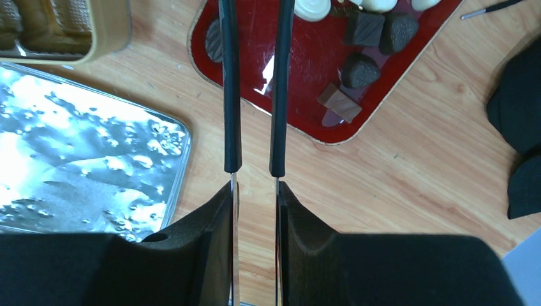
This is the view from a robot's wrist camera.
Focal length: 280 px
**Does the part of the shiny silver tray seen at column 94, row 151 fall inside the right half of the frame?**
no

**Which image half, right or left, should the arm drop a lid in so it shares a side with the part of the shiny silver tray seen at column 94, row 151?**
left

